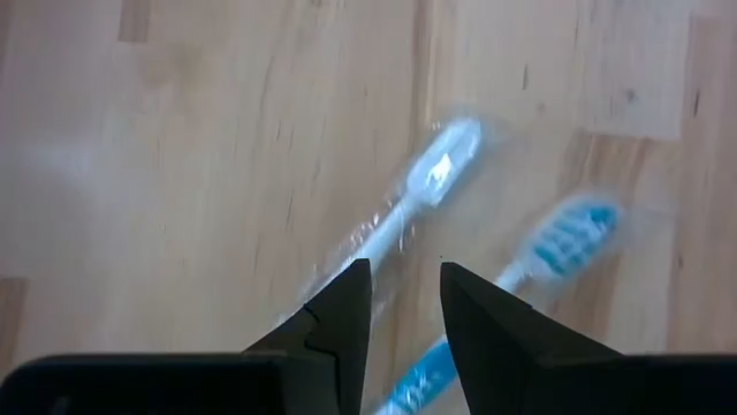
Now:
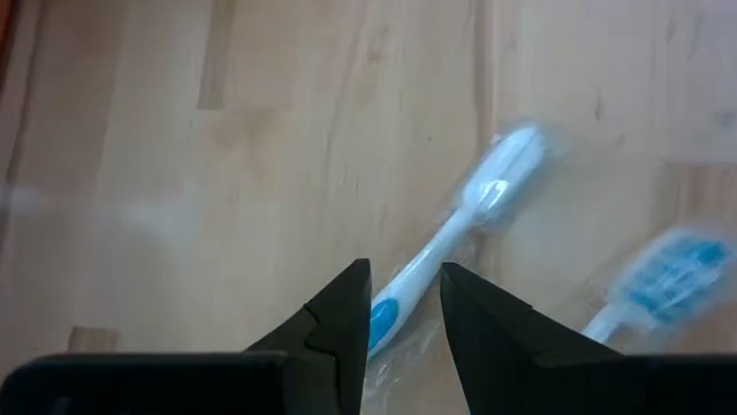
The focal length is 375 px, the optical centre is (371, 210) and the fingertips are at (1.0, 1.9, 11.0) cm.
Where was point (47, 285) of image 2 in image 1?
out of view
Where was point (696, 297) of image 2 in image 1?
[587, 252]
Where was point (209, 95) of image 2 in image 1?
[131, 24]
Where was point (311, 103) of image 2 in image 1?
[246, 45]
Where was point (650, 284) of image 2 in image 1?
[551, 241]
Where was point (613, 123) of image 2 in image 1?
[536, 96]
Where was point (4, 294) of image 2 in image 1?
out of view
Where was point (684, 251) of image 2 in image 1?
[581, 213]
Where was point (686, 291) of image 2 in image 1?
[580, 246]
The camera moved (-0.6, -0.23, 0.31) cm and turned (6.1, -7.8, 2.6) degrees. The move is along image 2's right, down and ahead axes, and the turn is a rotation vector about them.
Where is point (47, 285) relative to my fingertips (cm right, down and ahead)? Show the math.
Match in image 1: out of view, so can't triangulate
Estimated depth ≈ 15.9 cm
Right of the camera ≈ -14.0 cm
Down from the camera ≈ 3.2 cm
From the fingertips = (right, down, depth) - fingertips = (-14.0, 3.2, 15.9) - (1.0, 1.9, 11.0) = (-15.0, 1.3, 4.9) cm
Would the fingertips close on that exact spot? no
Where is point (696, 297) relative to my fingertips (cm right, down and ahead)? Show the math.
Match in image 1: (587, 252)
Lens distortion: small
Corrected for the turn = (587, 252) rotated by (-6.1, 7.8, -2.6) degrees = (669, 287)
Disparity in x = 669 - 696 = -27 px
Pixels from centre = 669 - 371 = 298 px
Depth = (focal length · move right - pixels from centre · move ahead) / disparity = (375 · (-0.6) - 298 · 0.31) / (-27) = (-225 - 92.38) / (-27) = -317.38 / (-27) = 11.8 cm
Right of the camera ≈ 10.4 cm
Down from the camera ≈ 2.8 cm
From the fingertips = (right, down, depth) - fingertips = (10.4, 2.8, 11.8) - (1.0, 1.9, 11.0) = (9.4, 0.9, 0.8) cm
Would the fingertips close on that exact spot? no
